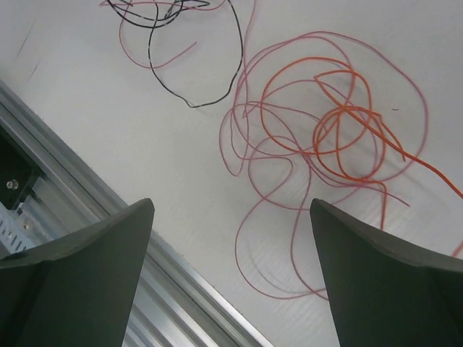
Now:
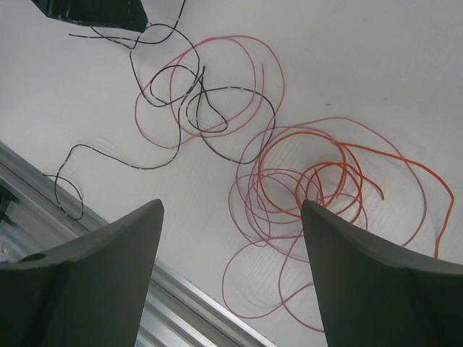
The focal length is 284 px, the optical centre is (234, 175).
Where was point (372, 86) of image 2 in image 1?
[451, 93]
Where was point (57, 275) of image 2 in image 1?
on the gripper
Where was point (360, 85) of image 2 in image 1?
[436, 91]
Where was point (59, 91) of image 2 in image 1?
[101, 69]
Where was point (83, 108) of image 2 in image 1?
[123, 89]
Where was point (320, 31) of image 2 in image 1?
[394, 26]
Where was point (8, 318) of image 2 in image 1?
on the gripper
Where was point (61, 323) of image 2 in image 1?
on the gripper
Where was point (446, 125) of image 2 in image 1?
out of view
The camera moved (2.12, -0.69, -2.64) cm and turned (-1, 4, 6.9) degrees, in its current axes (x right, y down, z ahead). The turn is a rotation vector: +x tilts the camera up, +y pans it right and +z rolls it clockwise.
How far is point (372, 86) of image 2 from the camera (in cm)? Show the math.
Match in image 1: (451, 93)
Lens distortion: small
Without the rotation = (451, 93) rotated by (1, -4, -6.9) degrees = (411, 68)
Parallax in x = 411 - 372 = 39 px
Pixels from centre = 411 - 234 = 177 px
Depth = (focal length · move right - pixels from centre · move ahead) / parallax = (284 · 2.12 - 177 · (-2.64)) / 39 = (602.08 - (-467.28)) / 39 = 1069.36 / 39 = 27.4 cm
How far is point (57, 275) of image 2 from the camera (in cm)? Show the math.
Match in image 1: it moves with the camera, so can't triangulate
Depth ≈ 6.2 cm
